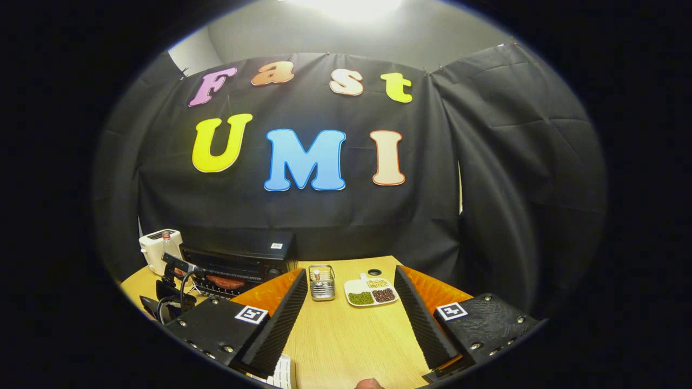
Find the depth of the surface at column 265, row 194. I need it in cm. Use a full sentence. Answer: The camera's distance to the surface at column 265, row 194 comes out to 65.5 cm.
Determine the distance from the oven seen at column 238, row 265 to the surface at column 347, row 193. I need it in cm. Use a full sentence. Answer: The segment joining the oven seen at column 238, row 265 and the surface at column 347, row 193 has a length of 50.5 cm.
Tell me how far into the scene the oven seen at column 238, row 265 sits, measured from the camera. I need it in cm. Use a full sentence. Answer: The distance between the lens and the oven seen at column 238, row 265 is 34.2 cm.
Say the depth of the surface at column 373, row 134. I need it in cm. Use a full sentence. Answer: The distance from the camera to the surface at column 373, row 134 is 71.8 cm.
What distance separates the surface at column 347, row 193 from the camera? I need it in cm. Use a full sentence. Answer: The surface at column 347, row 193 is at a depth of 71.1 cm.
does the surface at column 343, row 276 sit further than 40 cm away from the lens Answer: yep
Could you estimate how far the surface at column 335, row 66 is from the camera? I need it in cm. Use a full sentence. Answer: Along the camera's viewing axis, the surface at column 335, row 66 is 69.1 cm out.
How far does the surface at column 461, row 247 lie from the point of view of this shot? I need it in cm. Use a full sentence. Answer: From the lens, the surface at column 461, row 247 is about 74.5 cm away.
